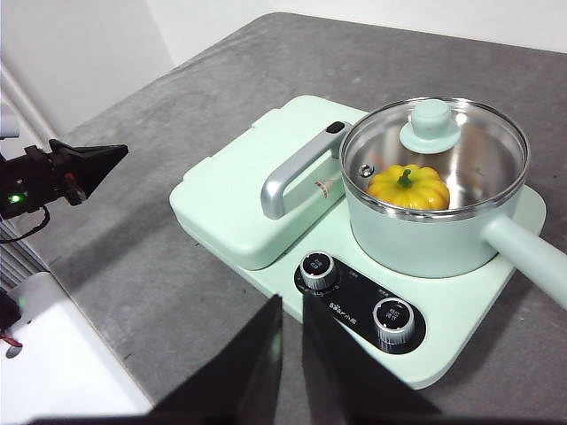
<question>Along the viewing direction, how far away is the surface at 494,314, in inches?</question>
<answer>Around 15 inches</answer>
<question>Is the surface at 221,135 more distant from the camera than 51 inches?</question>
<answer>Nope</answer>
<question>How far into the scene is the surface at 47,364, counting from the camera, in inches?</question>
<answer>Around 18 inches</answer>
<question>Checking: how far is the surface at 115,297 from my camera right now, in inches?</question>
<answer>Around 20 inches</answer>
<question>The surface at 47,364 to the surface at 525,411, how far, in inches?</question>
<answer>Around 19 inches</answer>
